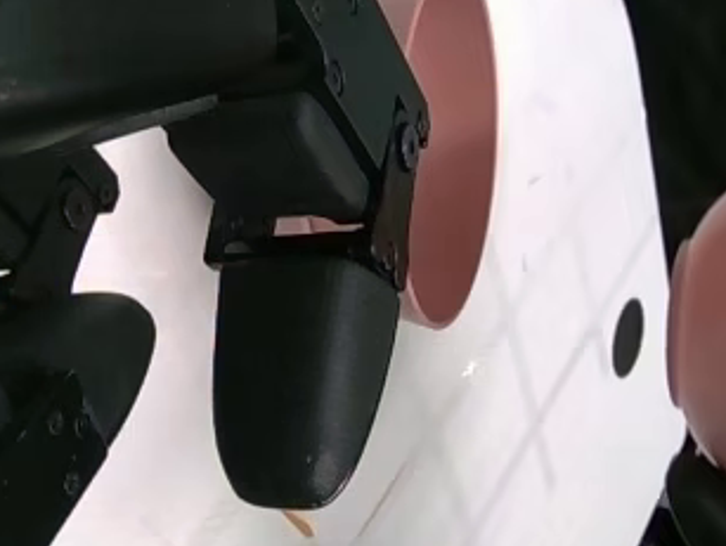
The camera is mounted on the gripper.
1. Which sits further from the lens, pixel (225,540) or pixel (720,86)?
Of pixel (720,86) and pixel (225,540), the one sitting further away is pixel (720,86).
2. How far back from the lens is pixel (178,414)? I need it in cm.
Pixel (178,414) appears at a camera distance of 32.6 cm.
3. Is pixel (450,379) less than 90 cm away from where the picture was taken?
Yes
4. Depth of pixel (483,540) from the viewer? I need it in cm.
By my estimate, pixel (483,540) is 54.8 cm from the camera.
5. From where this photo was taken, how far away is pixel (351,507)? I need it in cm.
The distance from the camera to pixel (351,507) is 42.7 cm.
